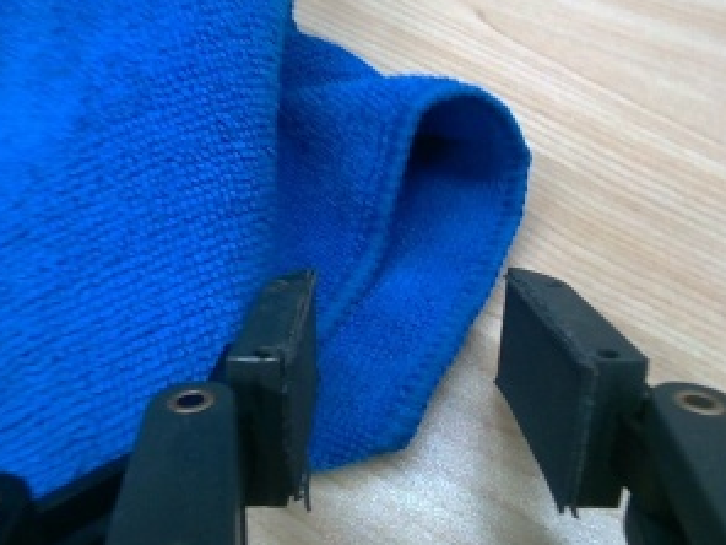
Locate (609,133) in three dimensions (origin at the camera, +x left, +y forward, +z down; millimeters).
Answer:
(-70, 152, -40)

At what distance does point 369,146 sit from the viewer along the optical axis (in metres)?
0.104

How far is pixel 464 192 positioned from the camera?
12.0 centimetres

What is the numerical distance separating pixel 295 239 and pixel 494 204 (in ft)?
0.143

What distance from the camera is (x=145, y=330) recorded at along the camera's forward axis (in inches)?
3.53

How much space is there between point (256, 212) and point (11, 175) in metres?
0.060

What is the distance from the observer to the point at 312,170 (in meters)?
0.114

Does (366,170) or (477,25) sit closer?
(366,170)

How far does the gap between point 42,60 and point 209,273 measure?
0.249ft

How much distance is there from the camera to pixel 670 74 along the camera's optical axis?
163 millimetres

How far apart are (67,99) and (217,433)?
0.091 m

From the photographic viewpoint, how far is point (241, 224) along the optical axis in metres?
0.093

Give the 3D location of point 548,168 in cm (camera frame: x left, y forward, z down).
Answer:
(-5.1, 14.6, -2.9)

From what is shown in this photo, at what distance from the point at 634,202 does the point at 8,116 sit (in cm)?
15.4

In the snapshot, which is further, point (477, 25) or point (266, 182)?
point (477, 25)

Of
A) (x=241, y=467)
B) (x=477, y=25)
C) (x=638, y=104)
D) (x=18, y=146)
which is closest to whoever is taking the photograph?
(x=241, y=467)

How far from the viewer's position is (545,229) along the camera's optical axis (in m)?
0.136

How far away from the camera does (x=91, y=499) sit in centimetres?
6.2

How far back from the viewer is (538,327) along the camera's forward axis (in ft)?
0.268

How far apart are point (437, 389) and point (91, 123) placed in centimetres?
9.0

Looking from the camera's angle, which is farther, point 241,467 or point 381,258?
point 381,258

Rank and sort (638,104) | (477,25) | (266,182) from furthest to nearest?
(477,25) > (638,104) > (266,182)

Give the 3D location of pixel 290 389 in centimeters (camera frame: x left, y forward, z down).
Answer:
(1.0, 7.1, 1.6)
